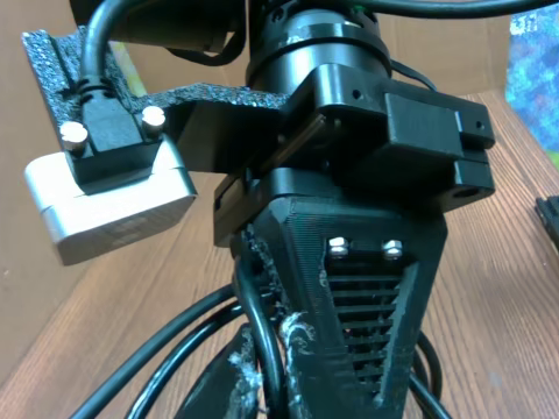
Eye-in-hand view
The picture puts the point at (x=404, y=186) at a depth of 13 centimetres.
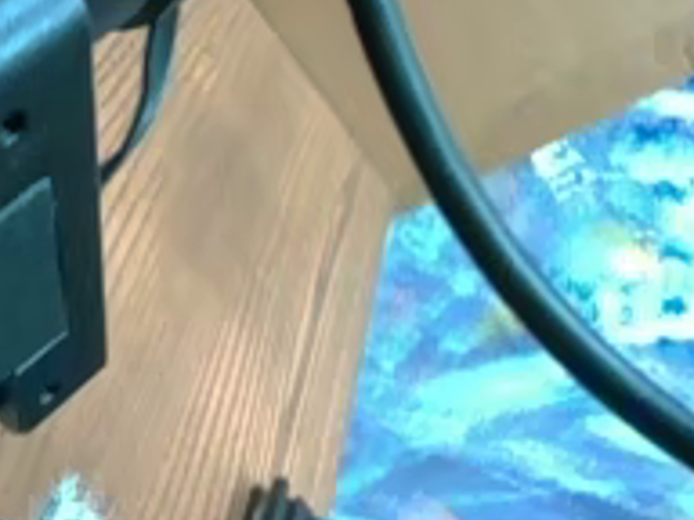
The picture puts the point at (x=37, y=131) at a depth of 9 centimetres.
